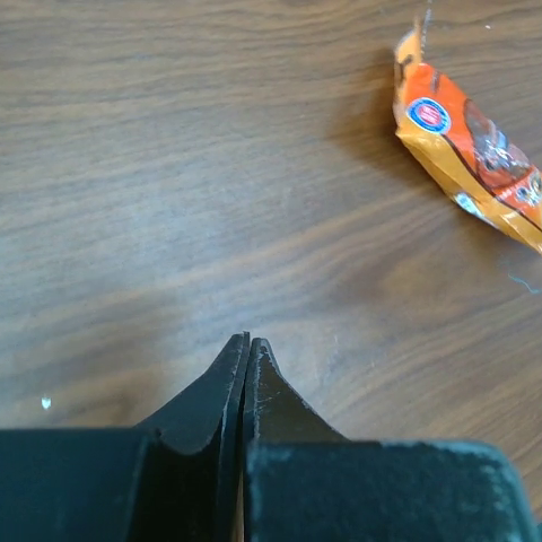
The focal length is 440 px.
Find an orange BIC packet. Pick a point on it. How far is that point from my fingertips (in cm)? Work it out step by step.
Where the fingertips would meet: at (250, 347), depth: about 14.8 cm
Orange BIC packet: at (479, 168), depth: about 25.3 cm
Ahead = object depth - fingertip depth = 25.3 - 14.8 = 10.5 cm
Right of the fingertips: about 12.7 cm
Down from the fingertips: about -8.6 cm
Total distance = sqrt(ahead^2 + right^2 + down^2) = sqrt(10.5^2 + 12.7^2 + (-8.6)^2) = 18.6 cm
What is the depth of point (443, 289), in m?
0.272
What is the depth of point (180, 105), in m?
0.213
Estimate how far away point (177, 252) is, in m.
0.208
